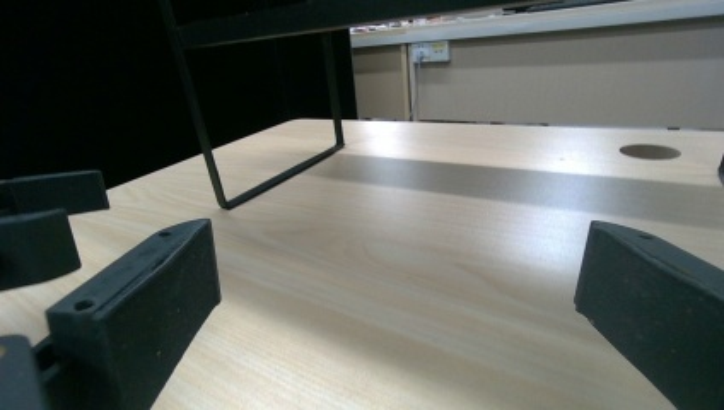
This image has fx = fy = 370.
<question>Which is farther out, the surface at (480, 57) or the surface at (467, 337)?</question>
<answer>The surface at (480, 57), by depth.</answer>
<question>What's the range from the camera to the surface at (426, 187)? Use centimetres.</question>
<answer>44.1 centimeters or so.</answer>
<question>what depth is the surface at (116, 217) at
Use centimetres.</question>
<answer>About 44.8 centimeters from the camera.</answer>
